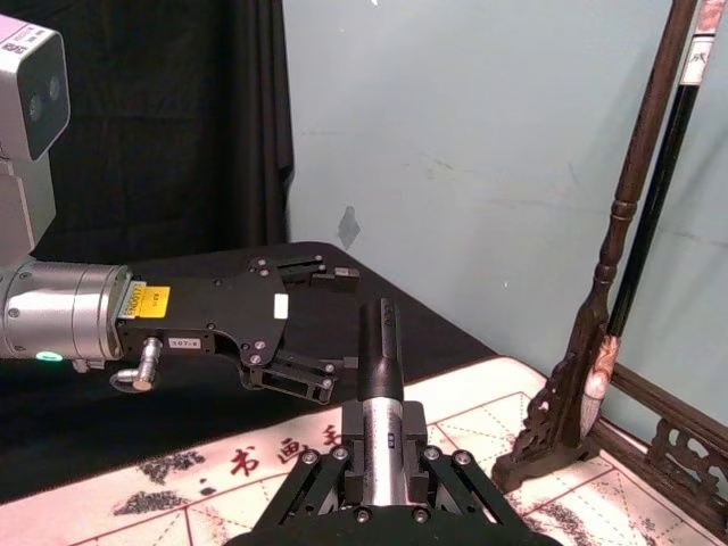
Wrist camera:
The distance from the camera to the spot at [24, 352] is 24.3 cm.
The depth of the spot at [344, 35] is 67.2 cm.
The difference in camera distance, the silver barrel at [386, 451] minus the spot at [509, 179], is -30.1 cm.
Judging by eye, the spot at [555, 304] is 42.3 cm from the camera.
